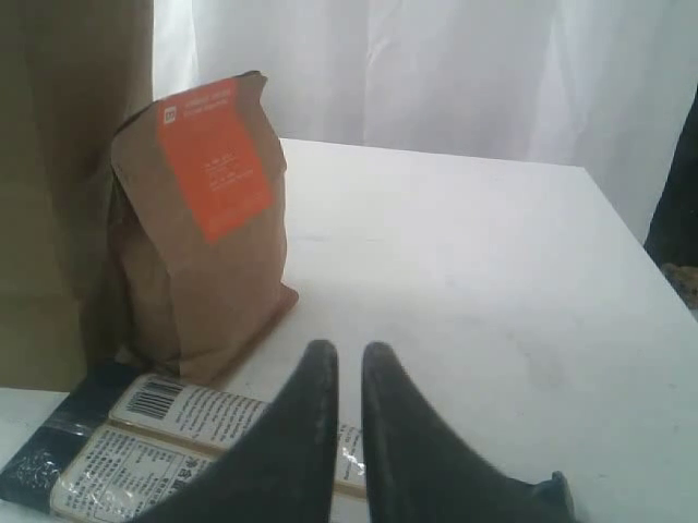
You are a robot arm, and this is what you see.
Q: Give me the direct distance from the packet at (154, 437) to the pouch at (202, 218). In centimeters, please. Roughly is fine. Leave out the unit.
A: 12
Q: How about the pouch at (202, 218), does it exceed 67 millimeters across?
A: Yes
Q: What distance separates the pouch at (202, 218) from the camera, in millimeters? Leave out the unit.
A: 313
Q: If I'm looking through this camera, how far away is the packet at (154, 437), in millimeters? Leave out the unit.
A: 292
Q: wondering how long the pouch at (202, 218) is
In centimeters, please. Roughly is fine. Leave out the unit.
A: 18
